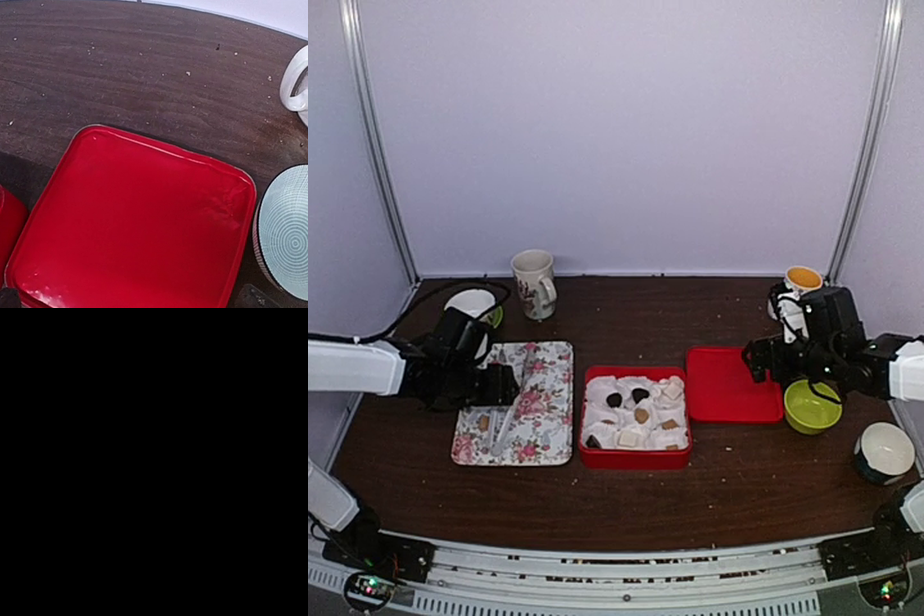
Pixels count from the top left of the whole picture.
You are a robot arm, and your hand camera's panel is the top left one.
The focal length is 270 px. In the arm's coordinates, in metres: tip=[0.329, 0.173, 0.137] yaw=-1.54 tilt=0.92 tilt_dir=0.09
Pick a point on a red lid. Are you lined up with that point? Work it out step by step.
Red lid: at (135, 236)
Spot straight below the gripper: (138, 300)
Gap right in the picture ≈ -0.002 m
Gap up in the picture ≈ 0.057 m
Picture right, in the arm's axes = (cos(yaw), sin(yaw)) = (cos(-1.54), sin(-1.54)) = (0.031, -1.000)
Picture up, in the arm's axes = (-sin(yaw), cos(yaw)) = (1.000, 0.031)
Move = gap right × picture right + gap up × picture up = -0.002 × (0.031, -1.000) + 0.057 × (1.000, 0.031) = (0.057, 0.004) m
New position = tip + move = (0.329, 0.173) + (0.057, 0.004) = (0.386, 0.177) m
Distance to move = √(0.057² + 0.004²) = 0.057 m
Lined up (within 0.02 m)? 0.057 ≥ 0.02, so no
